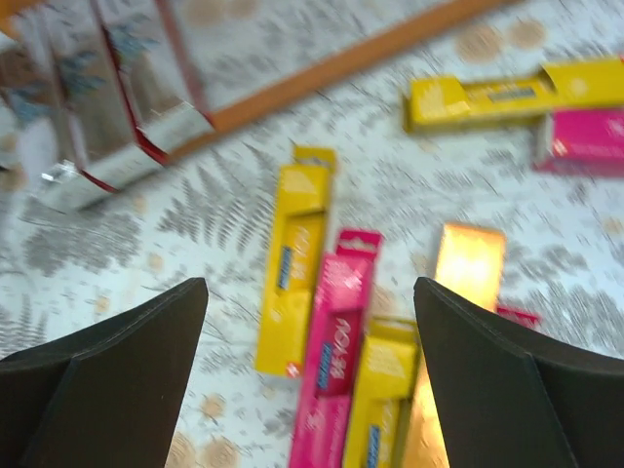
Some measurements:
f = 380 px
What's the minimum gripper opening that fits around the yellow carton at <304, 185>? Measure in m. Reply in plain English. 0.04 m wide.
Measure longest side of the yellow carton at <304, 185>. Measure in m. Reply in plain English. Roughly 0.18 m at its longest.
What depth does the camera see the yellow carton at <304, 185> at? Measure in m. Reply in plain English. It's roughly 0.29 m from the lens.
